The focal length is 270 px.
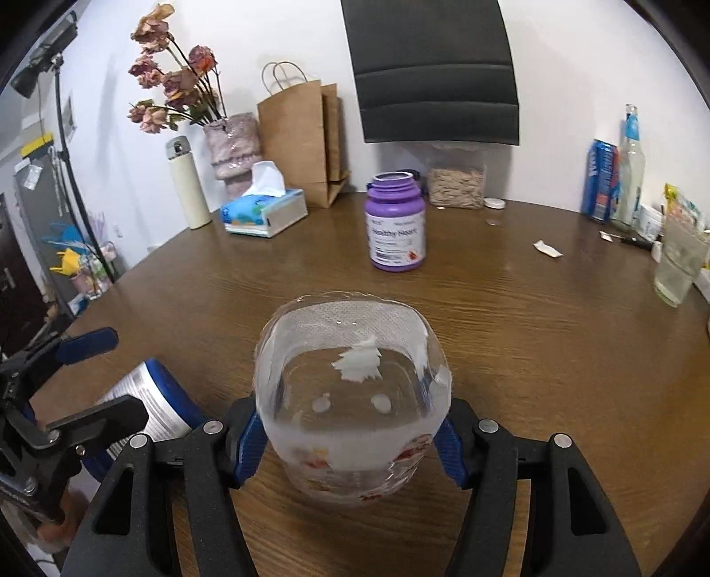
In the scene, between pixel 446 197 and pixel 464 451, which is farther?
pixel 446 197

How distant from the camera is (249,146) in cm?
51.9

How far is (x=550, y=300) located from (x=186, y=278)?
0.478 metres

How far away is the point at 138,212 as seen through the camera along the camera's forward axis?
0.970 metres

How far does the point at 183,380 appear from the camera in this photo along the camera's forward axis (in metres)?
0.206

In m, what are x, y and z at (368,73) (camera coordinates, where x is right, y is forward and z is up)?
(0.029, 0.318, 0.360)

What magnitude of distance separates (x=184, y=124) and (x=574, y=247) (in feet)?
3.344

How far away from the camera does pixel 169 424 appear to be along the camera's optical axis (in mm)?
121

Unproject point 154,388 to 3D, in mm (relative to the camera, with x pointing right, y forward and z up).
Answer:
(-116, 125, -52)

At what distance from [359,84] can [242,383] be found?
17.73 inches

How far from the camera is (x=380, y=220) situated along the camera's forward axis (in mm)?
261

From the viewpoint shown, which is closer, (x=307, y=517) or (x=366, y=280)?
(x=307, y=517)

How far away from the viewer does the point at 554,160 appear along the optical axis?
14.42 inches

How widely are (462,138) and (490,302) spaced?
0.258m

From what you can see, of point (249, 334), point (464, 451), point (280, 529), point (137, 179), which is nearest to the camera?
point (464, 451)

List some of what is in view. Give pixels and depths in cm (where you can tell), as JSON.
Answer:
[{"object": "tissue box", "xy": [264, 211], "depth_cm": 39.8}, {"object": "purple bottle", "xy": [395, 222], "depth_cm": 25.7}, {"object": "wooden table", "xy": [510, 320], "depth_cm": 20.9}, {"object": "glass", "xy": [677, 266]}, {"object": "clear plastic cup", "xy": [353, 395]}]

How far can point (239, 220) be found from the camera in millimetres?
433

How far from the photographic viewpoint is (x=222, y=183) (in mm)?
701
